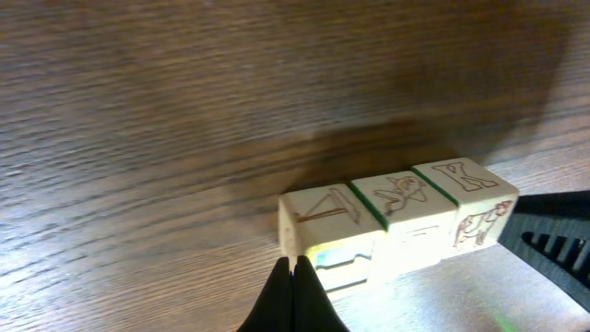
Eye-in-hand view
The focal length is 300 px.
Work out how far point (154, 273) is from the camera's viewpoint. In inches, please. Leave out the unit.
4.7
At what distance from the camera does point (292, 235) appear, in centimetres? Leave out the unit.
10.8
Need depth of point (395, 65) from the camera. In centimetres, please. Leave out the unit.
10.9
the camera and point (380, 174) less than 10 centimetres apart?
nope
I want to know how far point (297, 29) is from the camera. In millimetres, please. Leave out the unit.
93
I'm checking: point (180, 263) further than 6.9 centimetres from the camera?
yep
